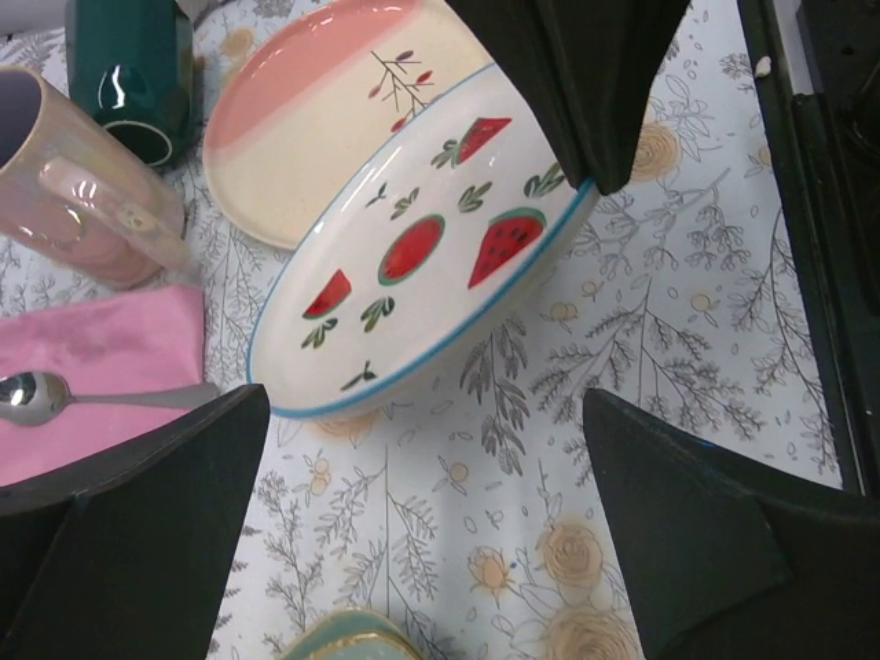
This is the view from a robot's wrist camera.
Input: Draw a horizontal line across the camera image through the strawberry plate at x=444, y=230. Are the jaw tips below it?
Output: Yes.
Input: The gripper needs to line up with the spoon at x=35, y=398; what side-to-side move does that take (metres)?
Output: Best guess: 0.249 m left.
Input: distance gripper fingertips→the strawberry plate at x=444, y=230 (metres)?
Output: Around 0.096 m to the strawberry plate at x=444, y=230.
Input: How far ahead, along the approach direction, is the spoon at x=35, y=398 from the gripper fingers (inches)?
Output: The spoon at x=35, y=398: 4.0 in.
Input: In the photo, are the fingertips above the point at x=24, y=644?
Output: Yes.
